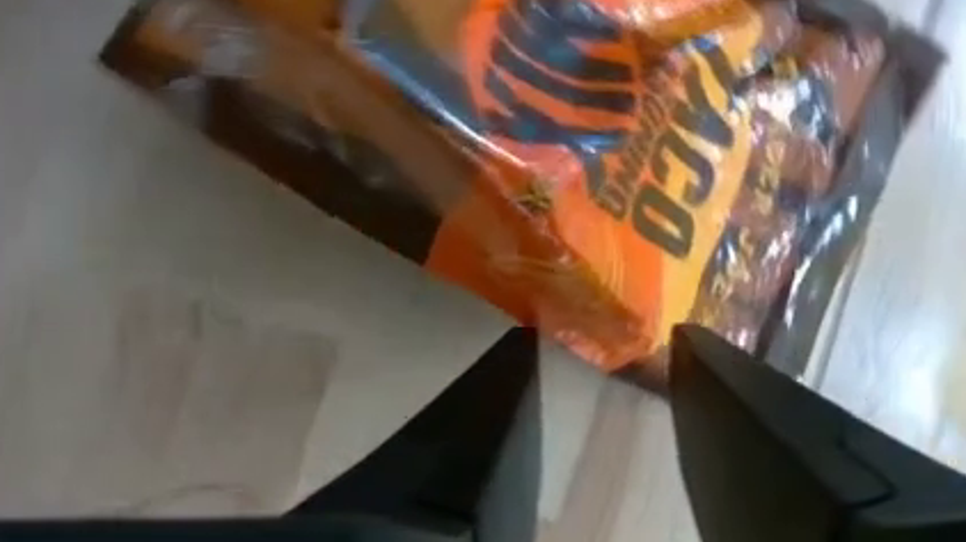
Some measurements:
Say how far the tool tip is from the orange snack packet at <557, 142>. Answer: approximately 1.4 in
